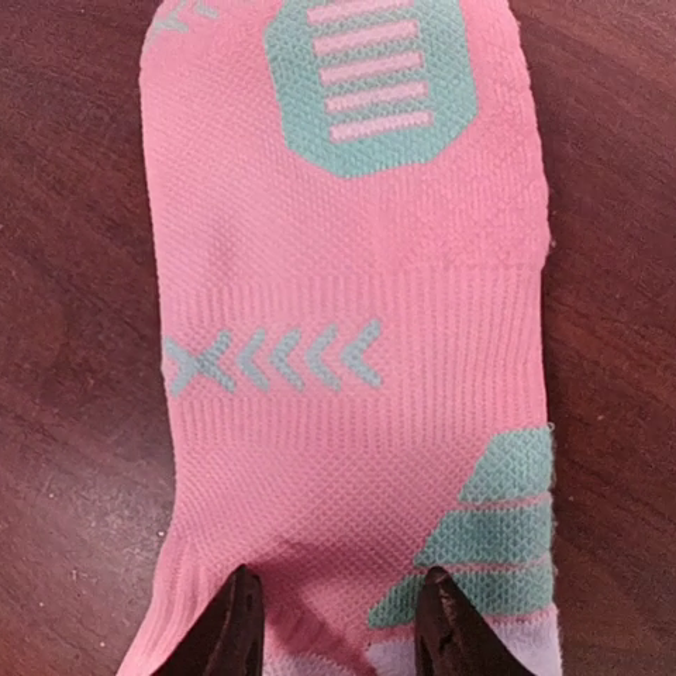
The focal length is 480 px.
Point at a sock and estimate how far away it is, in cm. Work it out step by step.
Location: (347, 183)
Endpoints: (162, 338), (540, 338)
Span in the image = 540 - 162 = 378 px
True span ≈ 8.1 cm
Distance from the camera = focal length * true span / span in the image = 480 * 8.1 / 378 = 10.3 cm
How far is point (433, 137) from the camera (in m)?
0.095
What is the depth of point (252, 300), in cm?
9.8
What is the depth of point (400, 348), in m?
0.093
